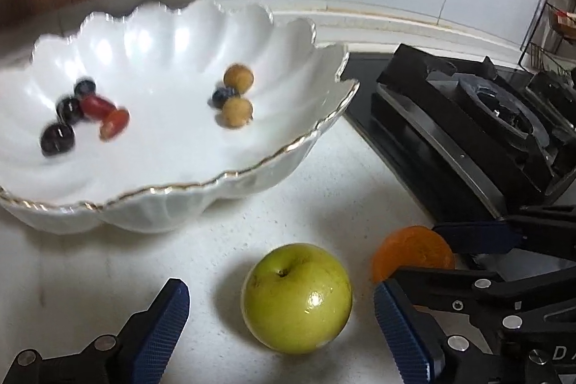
For the green apple to end up at the white scalloped bowl at (158, 61), does it shift right or left?
Left
If a person carried the green apple to the white scalloped bowl at (158, 61), would they be moving it farther from the camera or closer to the camera?
Farther
Is the green apple narrow enough for a parallel gripper with a 3 inches stroke? True or false?
True
If you start at the white scalloped bowl at (158, 61) and move toward the green apple in the picture, do you go down or up?
Down
